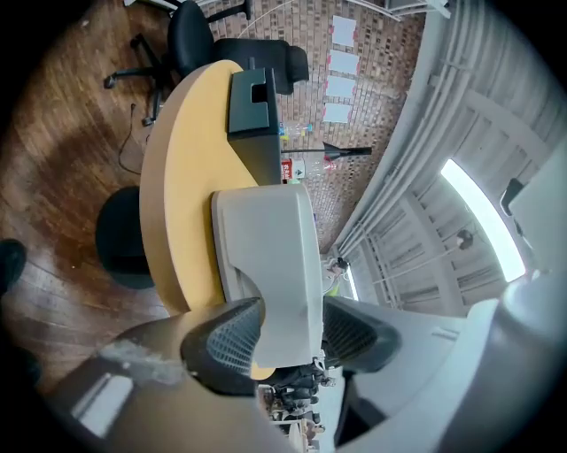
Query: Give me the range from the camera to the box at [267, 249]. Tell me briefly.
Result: About 0.095 metres.
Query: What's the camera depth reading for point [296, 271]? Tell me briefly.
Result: It's roughly 0.094 metres from the lens.
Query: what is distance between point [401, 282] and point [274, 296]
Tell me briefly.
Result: Somewhere around 2.988 metres.
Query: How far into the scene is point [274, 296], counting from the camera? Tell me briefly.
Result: Close to 0.096 metres.
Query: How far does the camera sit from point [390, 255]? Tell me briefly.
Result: 2.317 metres, roughly.
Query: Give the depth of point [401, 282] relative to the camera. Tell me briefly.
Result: It's 1.937 metres away.
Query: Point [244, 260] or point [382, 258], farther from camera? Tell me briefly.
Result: Point [382, 258], by depth.
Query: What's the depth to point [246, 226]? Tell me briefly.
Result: Maybe 0.092 metres.
